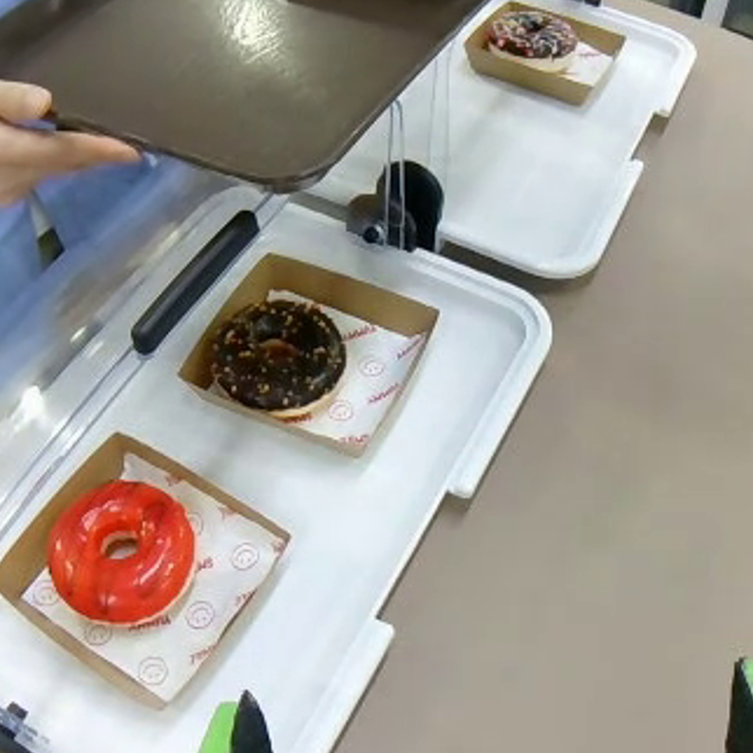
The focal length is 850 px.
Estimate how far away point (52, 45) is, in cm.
48.9
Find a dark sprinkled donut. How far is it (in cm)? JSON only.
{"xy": [532, 38], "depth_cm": 80.3}
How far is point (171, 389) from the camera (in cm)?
57.8
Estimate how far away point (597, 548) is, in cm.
54.5
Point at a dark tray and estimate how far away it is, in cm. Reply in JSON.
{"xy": [192, 52], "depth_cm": 47.8}
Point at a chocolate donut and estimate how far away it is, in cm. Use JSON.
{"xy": [272, 351], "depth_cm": 57.1}
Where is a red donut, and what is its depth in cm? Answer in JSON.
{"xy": [122, 553], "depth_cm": 49.1}
